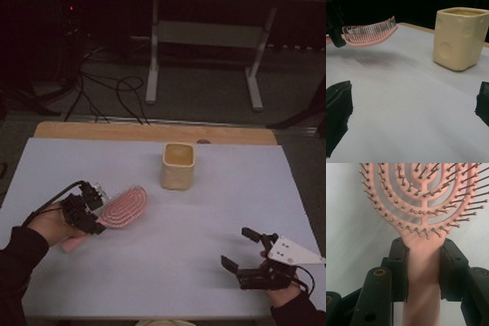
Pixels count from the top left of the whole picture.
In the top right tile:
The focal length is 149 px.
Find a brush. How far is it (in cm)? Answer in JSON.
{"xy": [368, 32], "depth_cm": 31.3}
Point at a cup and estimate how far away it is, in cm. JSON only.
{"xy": [461, 36], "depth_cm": 26.4}
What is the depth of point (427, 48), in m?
0.42
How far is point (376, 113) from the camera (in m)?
0.22
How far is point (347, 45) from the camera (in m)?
0.46
